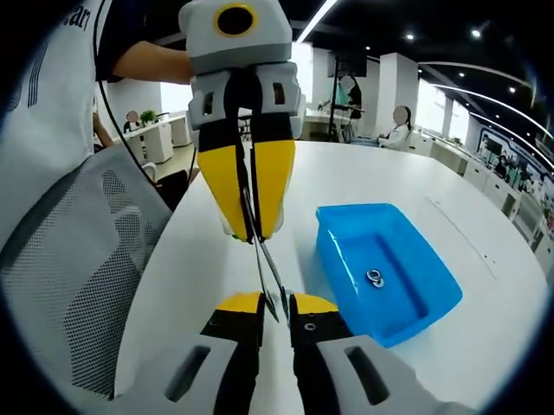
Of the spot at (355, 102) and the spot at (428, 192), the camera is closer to the spot at (428, 192).
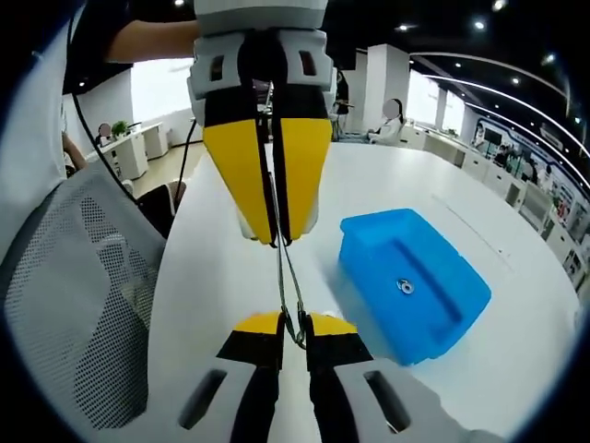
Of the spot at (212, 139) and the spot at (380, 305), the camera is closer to the spot at (212, 139).
